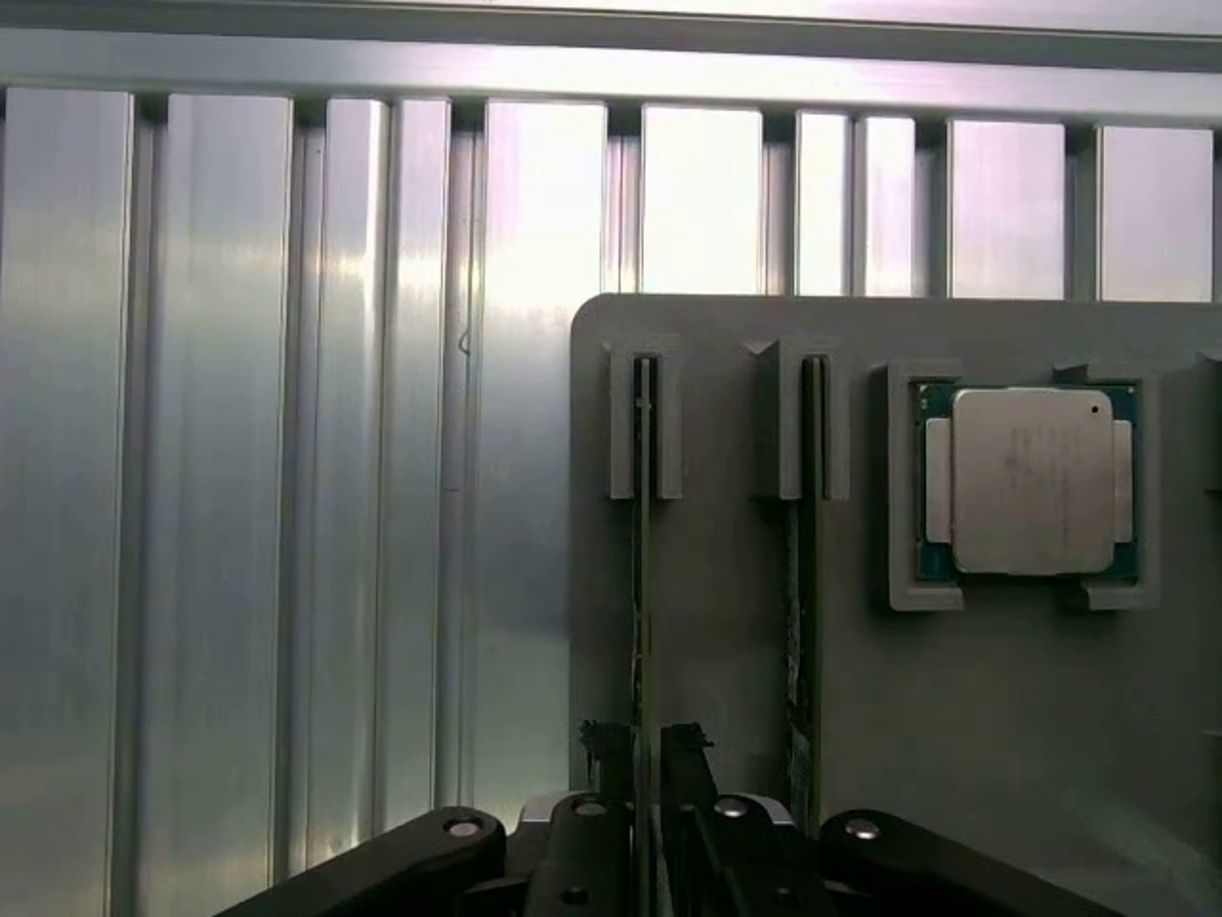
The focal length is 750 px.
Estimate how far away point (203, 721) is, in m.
0.18
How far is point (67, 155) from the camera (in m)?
0.19
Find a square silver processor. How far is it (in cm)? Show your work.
Location: (1033, 449)
Edge pixels: (1029, 388), (1029, 575)
Apparent span = 575 − 388 = 187 px
Real span ≈ 4.3 cm
Depth = focal length × real span / apparent span = 750 × 4.3 / 187 = 17.2 cm
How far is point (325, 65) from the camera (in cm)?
18.9
